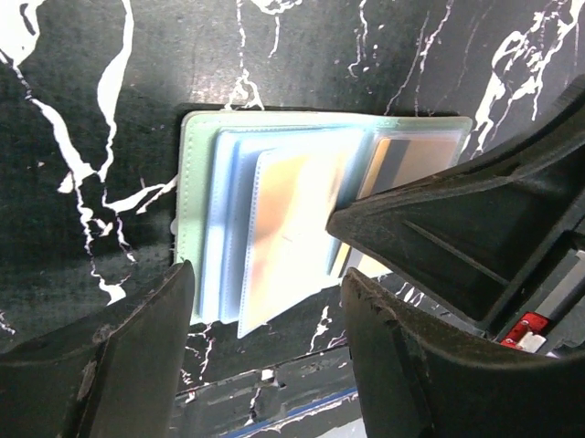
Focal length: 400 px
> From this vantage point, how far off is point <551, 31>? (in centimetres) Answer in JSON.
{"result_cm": 21.9}
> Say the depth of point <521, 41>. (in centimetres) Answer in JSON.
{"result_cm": 21.0}
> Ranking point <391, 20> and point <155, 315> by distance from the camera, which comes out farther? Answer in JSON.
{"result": "point <391, 20>"}
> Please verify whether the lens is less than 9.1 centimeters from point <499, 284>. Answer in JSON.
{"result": false}
